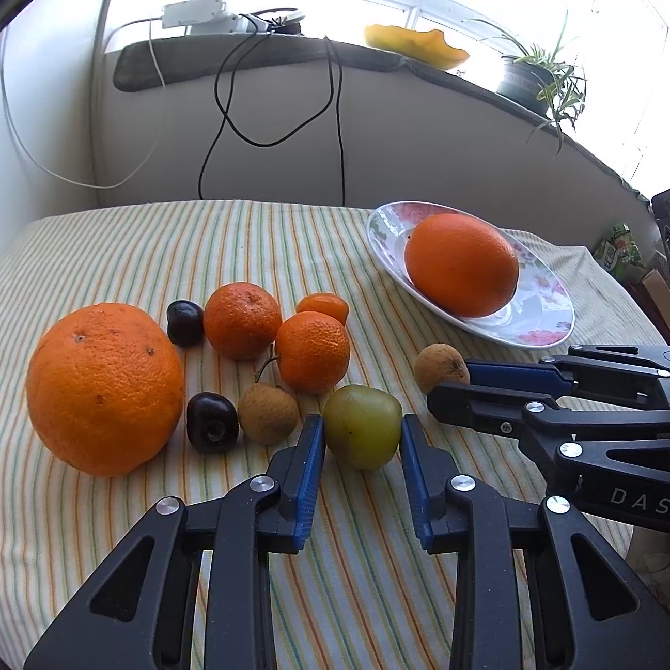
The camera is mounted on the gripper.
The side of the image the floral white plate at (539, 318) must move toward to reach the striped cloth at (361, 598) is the left.
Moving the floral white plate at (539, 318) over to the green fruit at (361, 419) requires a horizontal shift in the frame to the left.
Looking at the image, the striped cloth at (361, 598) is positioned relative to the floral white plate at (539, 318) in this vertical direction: down.
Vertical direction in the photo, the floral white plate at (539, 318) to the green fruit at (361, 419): down.
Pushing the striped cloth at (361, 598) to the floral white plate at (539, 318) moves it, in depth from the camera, farther
